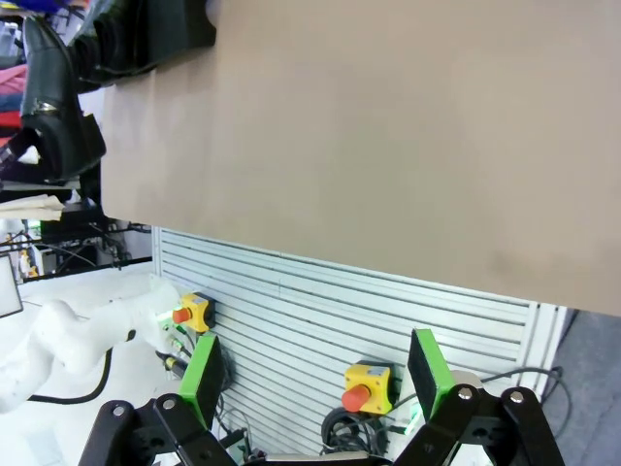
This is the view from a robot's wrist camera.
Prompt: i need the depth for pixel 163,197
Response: around 70.5 cm

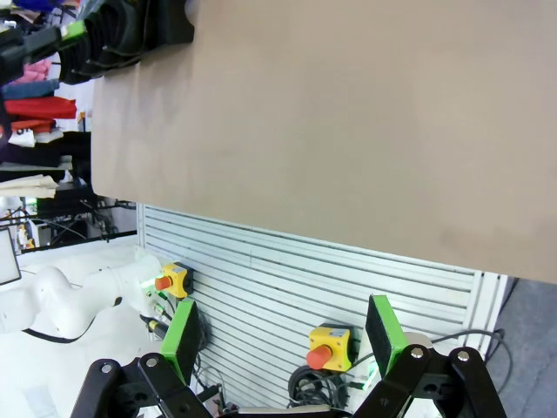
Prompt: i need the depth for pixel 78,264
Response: around 104.6 cm

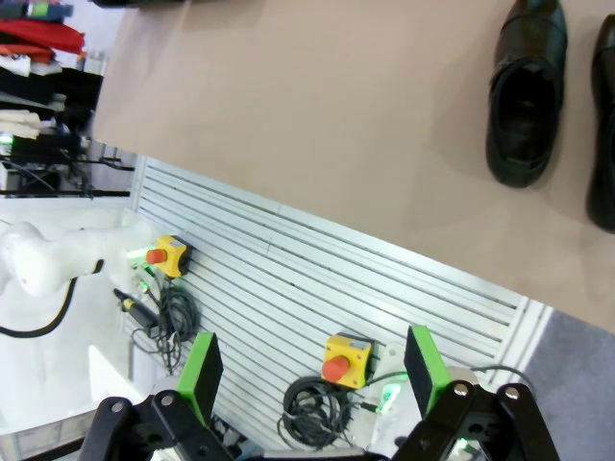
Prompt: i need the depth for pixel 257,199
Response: around 71.4 cm

